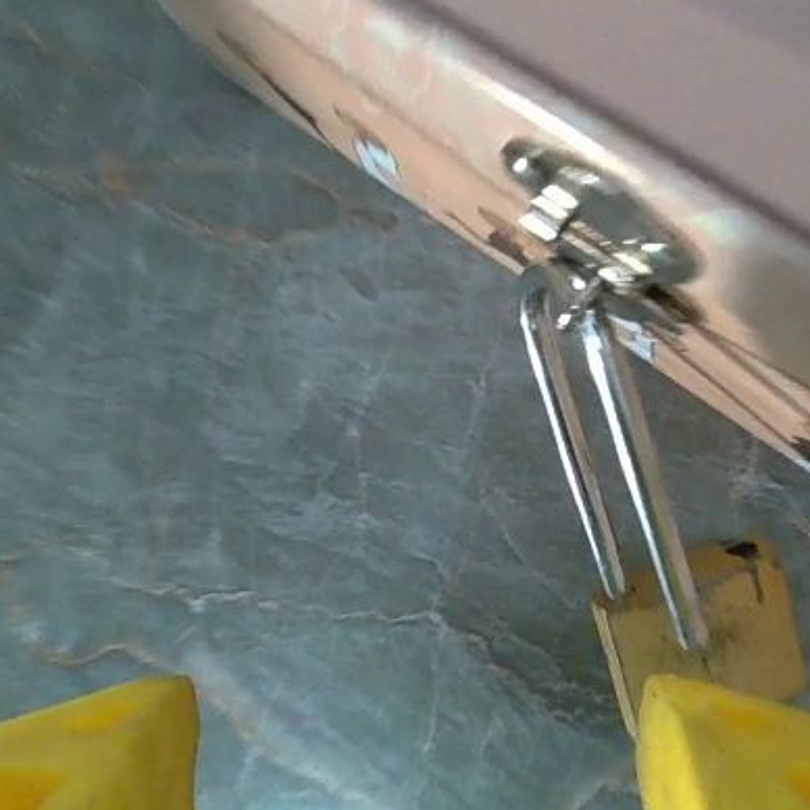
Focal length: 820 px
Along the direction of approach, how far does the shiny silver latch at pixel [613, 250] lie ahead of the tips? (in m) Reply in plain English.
In the pointing direction, the distance still to close between the jaws and the shiny silver latch at pixel [613, 250] is 0.023 metres.
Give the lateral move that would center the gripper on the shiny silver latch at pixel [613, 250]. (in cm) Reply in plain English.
The lateral offset of the shiny silver latch at pixel [613, 250] from the gripper fingertips is 2.2 centimetres right.
